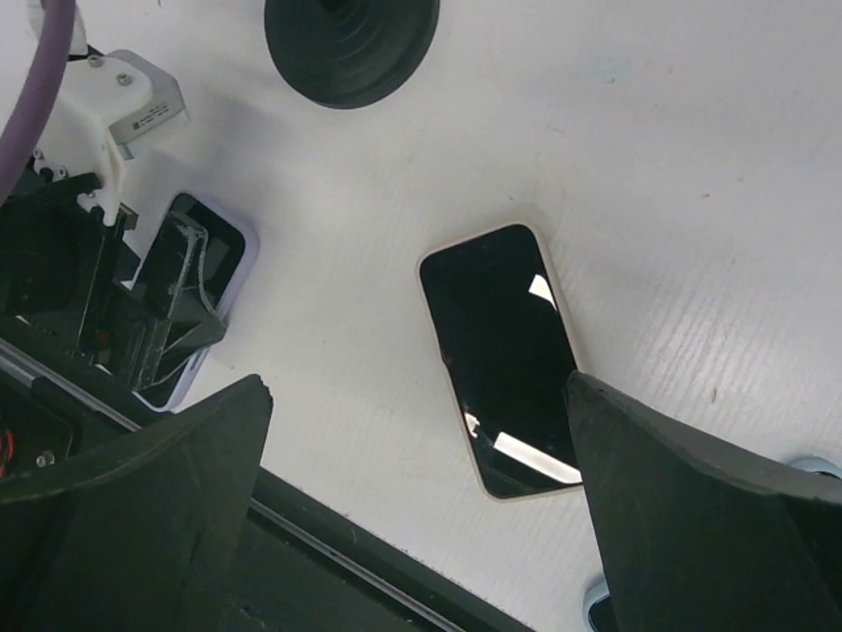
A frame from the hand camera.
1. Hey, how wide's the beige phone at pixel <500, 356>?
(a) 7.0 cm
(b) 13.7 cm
a
